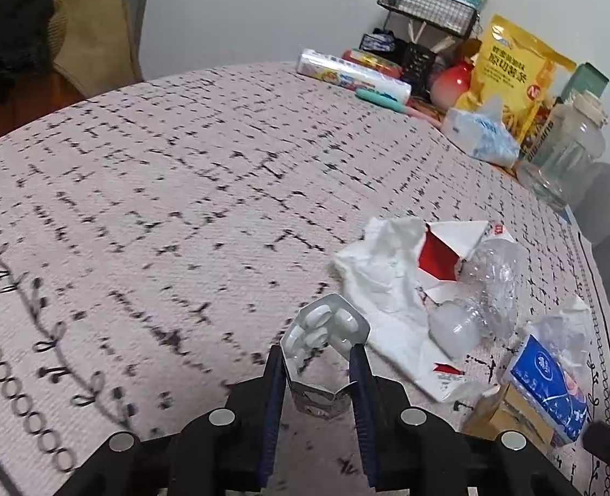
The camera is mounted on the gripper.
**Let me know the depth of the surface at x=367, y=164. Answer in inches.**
The camera is 13.0 inches from the surface at x=367, y=164.

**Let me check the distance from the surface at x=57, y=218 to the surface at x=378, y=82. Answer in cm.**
I'd say 51.4 centimeters.

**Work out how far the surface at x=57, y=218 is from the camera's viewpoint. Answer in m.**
It's 0.171 meters away.

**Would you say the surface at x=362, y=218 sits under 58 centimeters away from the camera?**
yes

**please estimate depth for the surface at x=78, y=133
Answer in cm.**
24.5 centimeters from the camera.

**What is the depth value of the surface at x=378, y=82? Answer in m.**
Looks like 0.512 meters.

